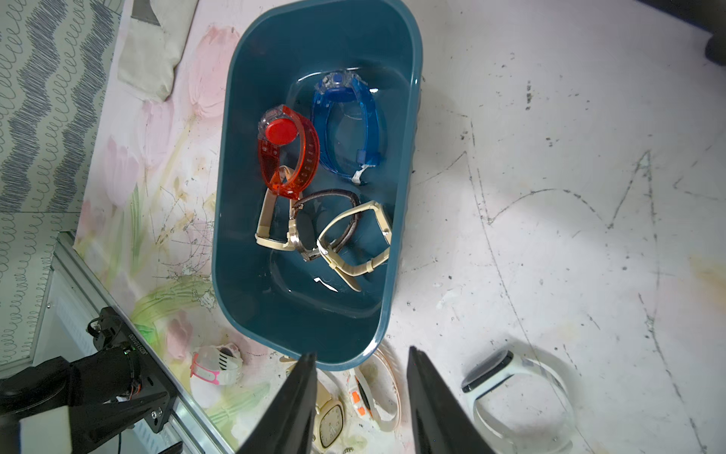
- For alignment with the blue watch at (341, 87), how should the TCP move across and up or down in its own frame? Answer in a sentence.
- The gripper should go 0.6 inches left and 3.4 inches up.
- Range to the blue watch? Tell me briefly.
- About 8.2 inches.
